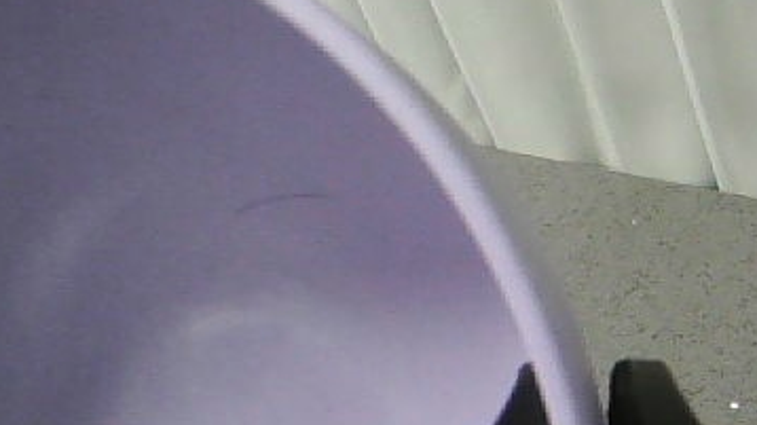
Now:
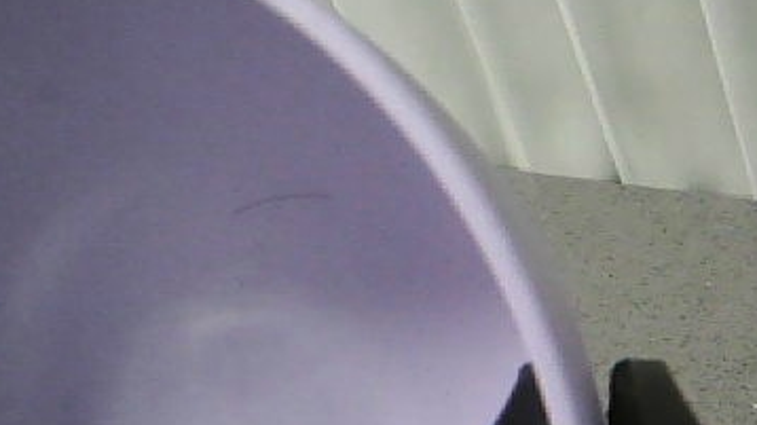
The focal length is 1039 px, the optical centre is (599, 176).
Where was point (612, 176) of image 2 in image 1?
[709, 183]
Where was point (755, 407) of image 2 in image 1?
out of view
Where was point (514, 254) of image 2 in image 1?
moved
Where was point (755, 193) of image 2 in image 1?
out of view
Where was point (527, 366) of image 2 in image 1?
on the gripper
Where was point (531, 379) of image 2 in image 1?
on the gripper
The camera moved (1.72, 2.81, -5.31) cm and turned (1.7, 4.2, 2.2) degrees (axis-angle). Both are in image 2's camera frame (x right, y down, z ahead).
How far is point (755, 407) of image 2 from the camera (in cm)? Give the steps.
In image 1: out of view, so can't triangulate
Depth by eye ≈ 65.5 cm
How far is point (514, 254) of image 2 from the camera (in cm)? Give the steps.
In image 1: it moved, so can't triangulate
Depth by eye ≈ 10.2 cm
